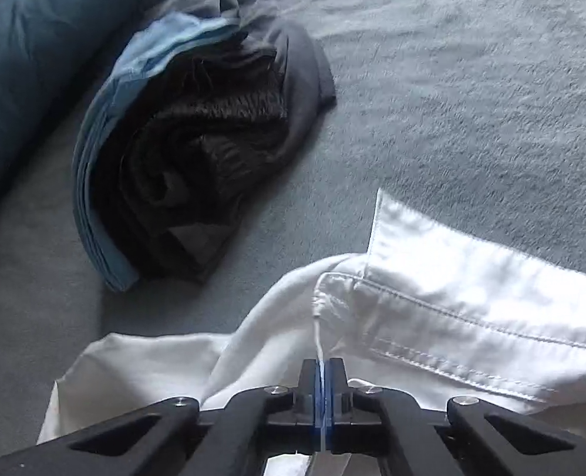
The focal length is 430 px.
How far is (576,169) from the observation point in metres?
0.21

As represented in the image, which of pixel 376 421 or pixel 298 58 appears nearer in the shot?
pixel 376 421

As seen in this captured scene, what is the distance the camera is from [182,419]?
3.39 inches

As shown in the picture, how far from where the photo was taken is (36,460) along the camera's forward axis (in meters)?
0.06

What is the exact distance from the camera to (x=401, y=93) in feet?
0.99

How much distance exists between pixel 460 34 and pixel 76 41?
445 mm

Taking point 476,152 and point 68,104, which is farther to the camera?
point 68,104

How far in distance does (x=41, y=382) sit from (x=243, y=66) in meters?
0.27

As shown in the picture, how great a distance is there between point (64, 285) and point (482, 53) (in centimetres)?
37.8

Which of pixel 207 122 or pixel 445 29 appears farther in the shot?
pixel 445 29

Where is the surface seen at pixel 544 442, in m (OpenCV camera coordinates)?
(0.049, 0.040, 0.069)

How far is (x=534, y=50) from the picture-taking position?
0.940 feet

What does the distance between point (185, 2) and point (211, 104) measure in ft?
1.37

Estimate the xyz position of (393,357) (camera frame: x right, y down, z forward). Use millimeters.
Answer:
(37, 45, 157)

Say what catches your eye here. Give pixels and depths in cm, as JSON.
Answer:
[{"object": "light blue cloth", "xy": [134, 70], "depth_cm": 26.8}, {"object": "pale white button-up cotton shirt", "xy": [531, 326], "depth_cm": 14.1}, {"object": "grey-blue fleece bedspread", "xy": [531, 85], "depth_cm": 26.6}]

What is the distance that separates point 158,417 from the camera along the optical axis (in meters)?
0.09

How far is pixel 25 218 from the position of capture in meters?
0.40

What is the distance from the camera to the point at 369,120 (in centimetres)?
29.7
